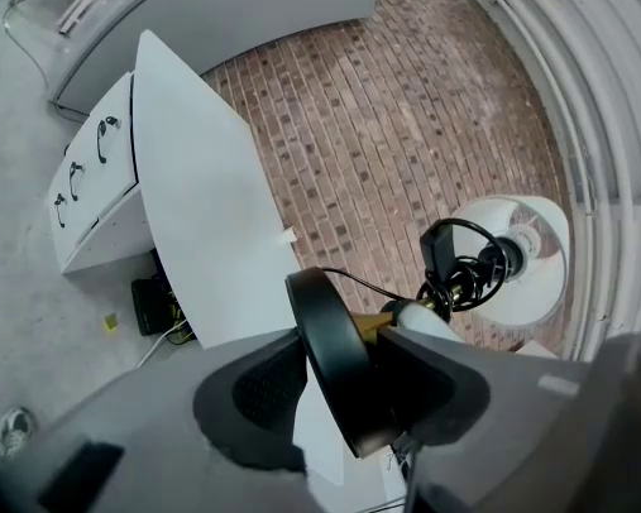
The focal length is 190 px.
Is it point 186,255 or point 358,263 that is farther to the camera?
point 358,263

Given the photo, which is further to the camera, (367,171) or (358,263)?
(358,263)

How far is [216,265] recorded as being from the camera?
14.11 inches

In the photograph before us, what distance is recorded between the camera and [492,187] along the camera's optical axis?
673mm

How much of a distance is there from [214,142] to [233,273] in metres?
0.364

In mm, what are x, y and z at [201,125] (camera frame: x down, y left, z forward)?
(-326, 318, 393)

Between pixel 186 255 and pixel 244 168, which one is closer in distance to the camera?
pixel 186 255

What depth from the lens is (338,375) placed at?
84 mm

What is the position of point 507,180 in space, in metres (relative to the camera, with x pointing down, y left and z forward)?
(-0.373, -0.944, 0.650)

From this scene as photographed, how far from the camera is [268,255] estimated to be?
23.52 inches

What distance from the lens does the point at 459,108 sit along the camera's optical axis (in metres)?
0.606

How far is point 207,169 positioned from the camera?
1.307 ft

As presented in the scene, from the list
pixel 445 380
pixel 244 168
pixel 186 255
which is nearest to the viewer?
pixel 445 380

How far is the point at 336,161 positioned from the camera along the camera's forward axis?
2.416ft

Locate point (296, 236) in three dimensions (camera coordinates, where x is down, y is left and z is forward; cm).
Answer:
(-7.8, 9.7, 76.1)

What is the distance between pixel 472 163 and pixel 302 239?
2.867ft

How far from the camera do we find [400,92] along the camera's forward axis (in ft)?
2.073

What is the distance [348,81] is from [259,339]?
3.293 ft

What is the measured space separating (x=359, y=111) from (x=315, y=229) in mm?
556

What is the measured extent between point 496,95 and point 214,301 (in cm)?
146.8

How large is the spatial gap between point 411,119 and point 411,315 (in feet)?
2.965

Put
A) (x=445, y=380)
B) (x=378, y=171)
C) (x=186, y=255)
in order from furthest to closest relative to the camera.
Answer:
(x=378, y=171), (x=186, y=255), (x=445, y=380)

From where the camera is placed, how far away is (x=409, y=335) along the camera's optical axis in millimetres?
93
